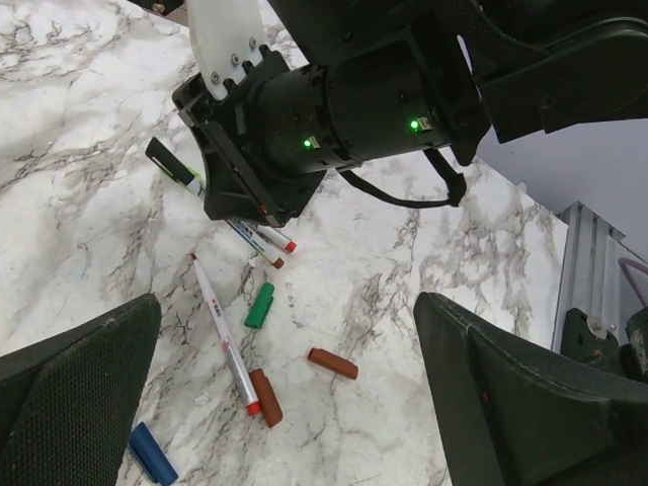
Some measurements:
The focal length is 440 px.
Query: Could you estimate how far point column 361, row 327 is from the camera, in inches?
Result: 15.5in.
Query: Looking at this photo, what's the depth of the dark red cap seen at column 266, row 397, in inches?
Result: 12.4in.
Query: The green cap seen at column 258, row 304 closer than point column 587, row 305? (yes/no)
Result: Yes.
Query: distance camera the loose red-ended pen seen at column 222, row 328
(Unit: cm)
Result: 32.8cm.
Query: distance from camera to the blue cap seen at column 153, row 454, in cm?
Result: 26.6cm.
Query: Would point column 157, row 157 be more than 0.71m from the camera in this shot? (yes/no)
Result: No.
